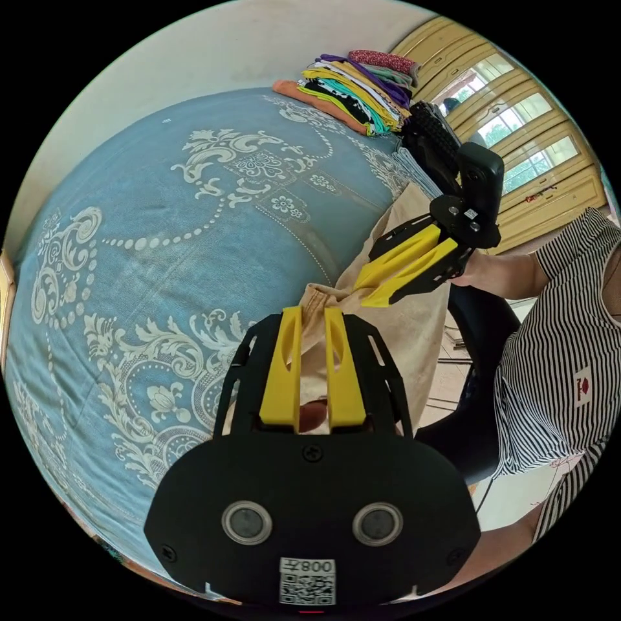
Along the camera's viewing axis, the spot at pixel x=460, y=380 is 1419 mm out.
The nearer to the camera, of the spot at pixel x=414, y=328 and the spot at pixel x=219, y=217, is the spot at pixel x=219, y=217.
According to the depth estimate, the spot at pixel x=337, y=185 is 335 mm from the camera.
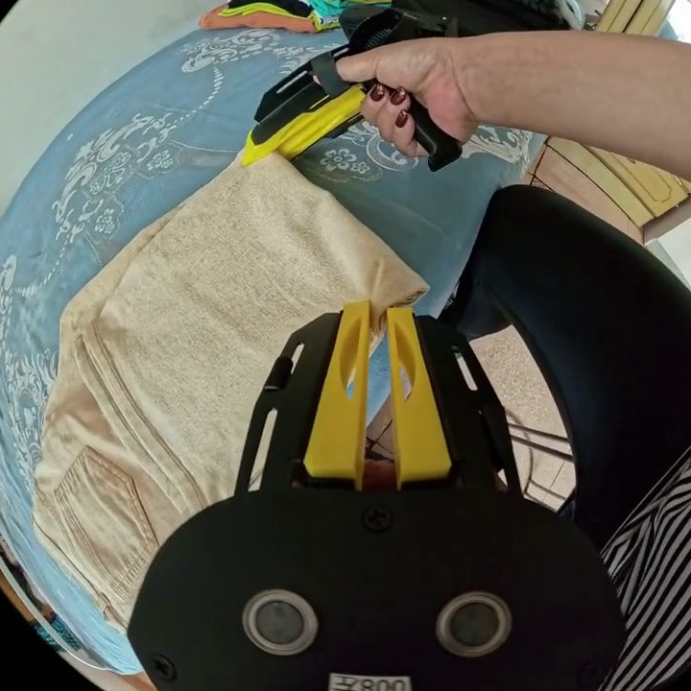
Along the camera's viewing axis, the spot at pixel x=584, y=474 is 186 mm out.
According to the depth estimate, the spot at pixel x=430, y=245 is 249 mm from the camera.
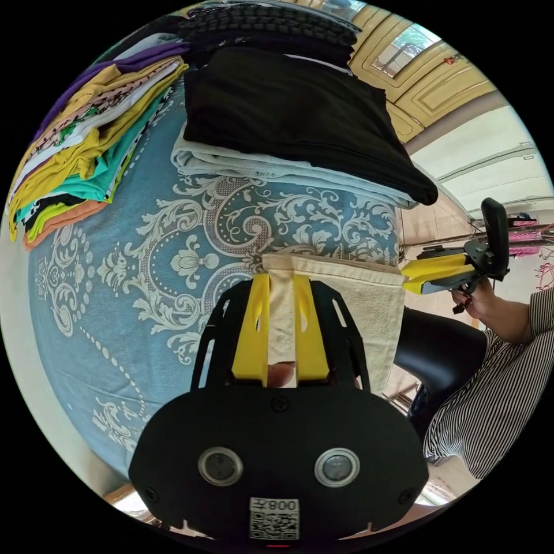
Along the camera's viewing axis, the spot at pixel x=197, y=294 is 186 mm out.
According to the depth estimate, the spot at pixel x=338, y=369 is 63 mm from the camera.
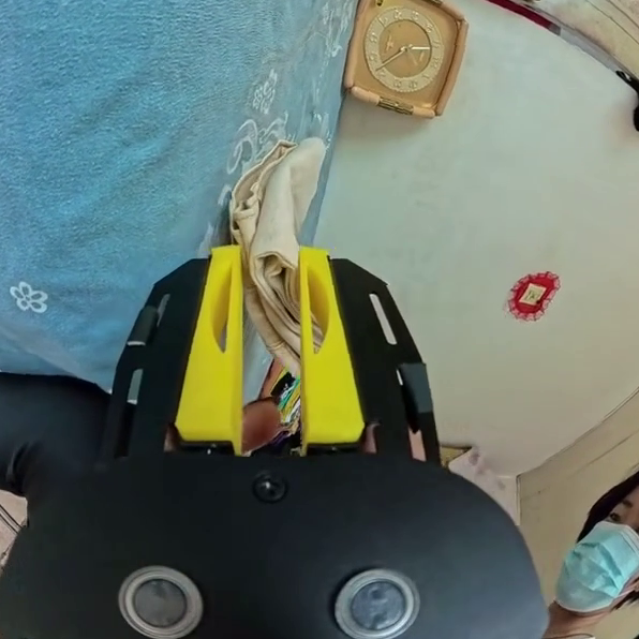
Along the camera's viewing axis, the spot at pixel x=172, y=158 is 142 mm out.
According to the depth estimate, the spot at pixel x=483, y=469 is 2468 mm from the camera.
